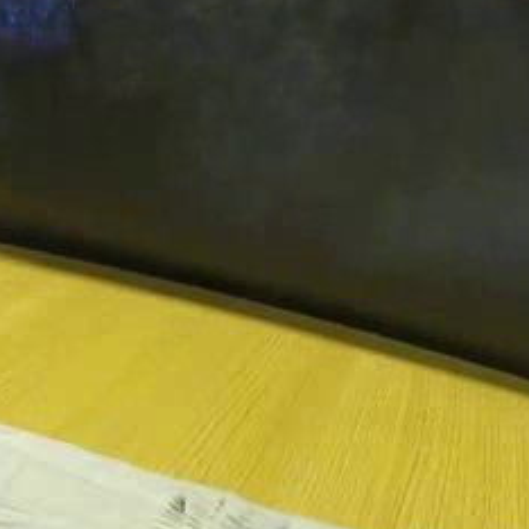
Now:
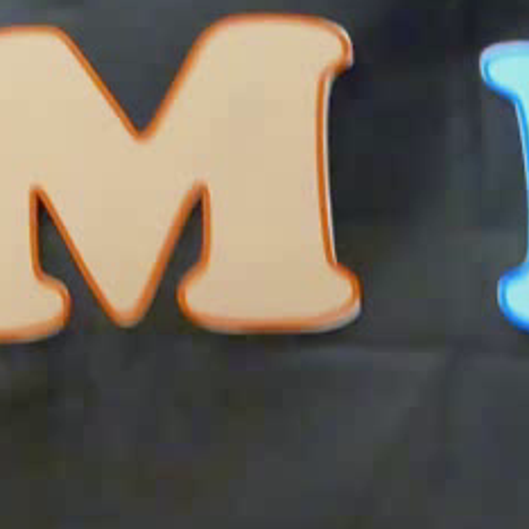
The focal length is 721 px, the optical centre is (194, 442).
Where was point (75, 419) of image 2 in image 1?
[428, 75]
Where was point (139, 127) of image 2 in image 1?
out of view
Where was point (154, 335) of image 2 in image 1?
out of view
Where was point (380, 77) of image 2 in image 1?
out of view
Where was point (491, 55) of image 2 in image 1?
out of view
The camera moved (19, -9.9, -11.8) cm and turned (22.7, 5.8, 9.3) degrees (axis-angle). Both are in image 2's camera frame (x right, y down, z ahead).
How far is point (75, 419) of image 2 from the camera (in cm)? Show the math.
In image 1: (428, 75)
Lens distortion: too large to triangulate
Depth ≈ 65.1 cm
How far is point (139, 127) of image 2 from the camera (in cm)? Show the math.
In image 1: out of view, so can't triangulate
Depth ≈ 56.6 cm
